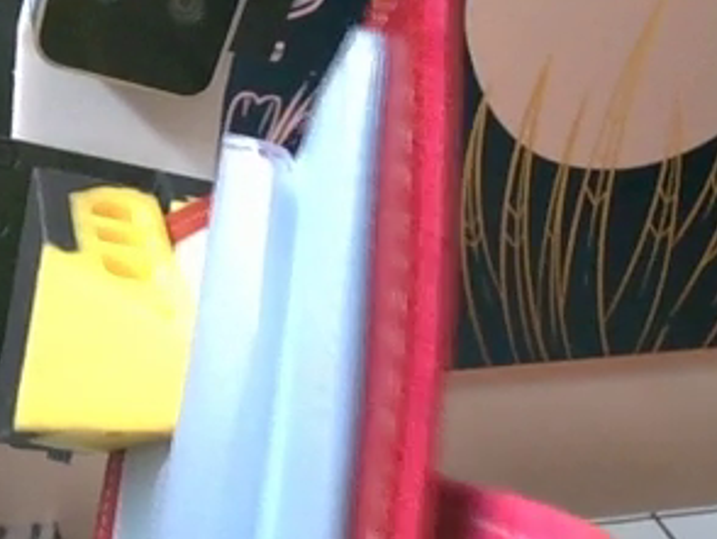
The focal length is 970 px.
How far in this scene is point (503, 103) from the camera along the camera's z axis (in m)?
0.748

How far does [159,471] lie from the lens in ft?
0.539

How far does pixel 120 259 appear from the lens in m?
0.174

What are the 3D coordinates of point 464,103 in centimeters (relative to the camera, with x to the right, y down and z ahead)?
(7.7, -12.1, 74.3)

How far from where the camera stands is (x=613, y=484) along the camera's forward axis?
0.872 m

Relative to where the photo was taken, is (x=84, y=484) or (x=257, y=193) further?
(x=84, y=484)

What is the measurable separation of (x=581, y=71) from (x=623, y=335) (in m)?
0.224

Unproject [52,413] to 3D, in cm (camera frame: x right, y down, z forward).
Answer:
(-5.3, 2.5, 16.0)

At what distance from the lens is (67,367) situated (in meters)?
0.161

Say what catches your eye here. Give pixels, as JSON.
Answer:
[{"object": "pale pocket layers", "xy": [279, 413]}]

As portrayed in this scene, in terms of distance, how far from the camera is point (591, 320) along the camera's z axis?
0.820m

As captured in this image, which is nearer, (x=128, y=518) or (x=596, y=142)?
(x=128, y=518)

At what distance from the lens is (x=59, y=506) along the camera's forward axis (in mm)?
794

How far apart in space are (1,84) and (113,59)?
80 mm

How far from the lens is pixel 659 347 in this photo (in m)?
0.838

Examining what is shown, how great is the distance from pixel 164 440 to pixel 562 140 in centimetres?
64.3

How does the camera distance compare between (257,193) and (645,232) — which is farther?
(645,232)

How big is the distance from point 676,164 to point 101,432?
2.293ft
